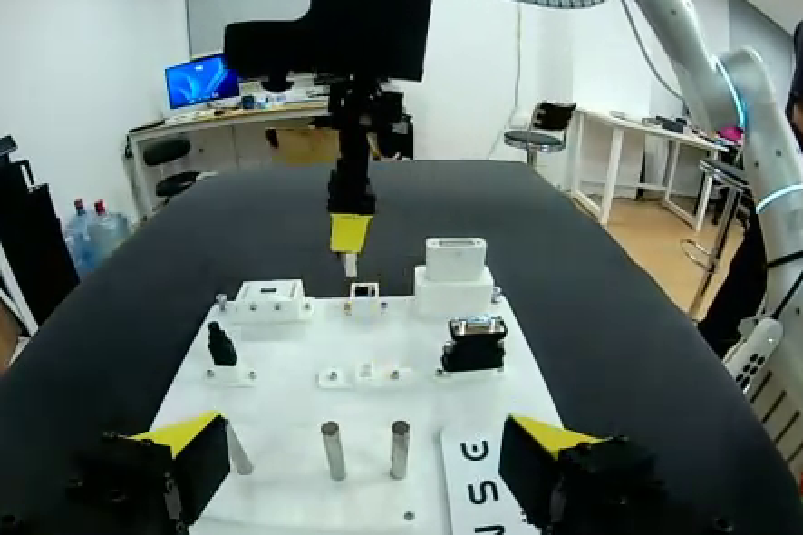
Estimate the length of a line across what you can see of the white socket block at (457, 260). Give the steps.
Actual span ≈ 4.3 cm
Edges: (426, 260), (484, 260)
Span in the image = 484 − 426 = 58 px
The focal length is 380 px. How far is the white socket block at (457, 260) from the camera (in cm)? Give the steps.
Distance = focal length × actual span / span in the image = 380 × 4.3 / 58 = 28.2 cm
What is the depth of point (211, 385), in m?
0.238
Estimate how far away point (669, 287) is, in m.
1.468
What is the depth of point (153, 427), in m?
0.207
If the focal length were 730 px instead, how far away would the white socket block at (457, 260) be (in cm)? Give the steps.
Distance = focal length × actual span / span in the image = 730 × 4.3 / 58 = 54.1 cm
